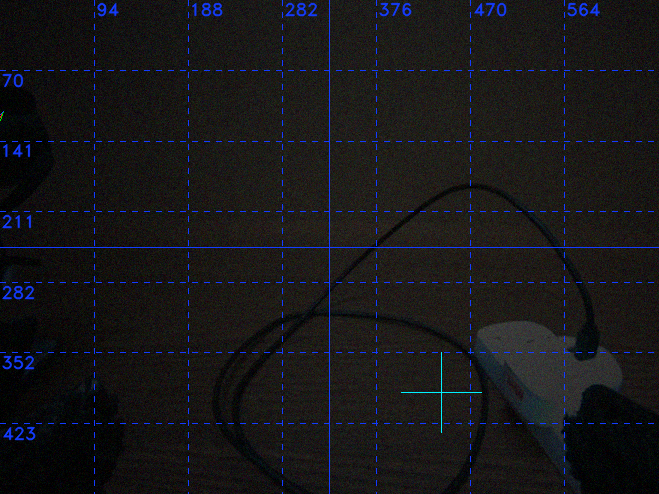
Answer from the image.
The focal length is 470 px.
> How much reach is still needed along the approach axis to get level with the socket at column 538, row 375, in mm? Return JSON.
{"answer_mm": 158}
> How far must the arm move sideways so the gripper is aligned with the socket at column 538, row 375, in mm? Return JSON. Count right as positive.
{"right_mm": 115}
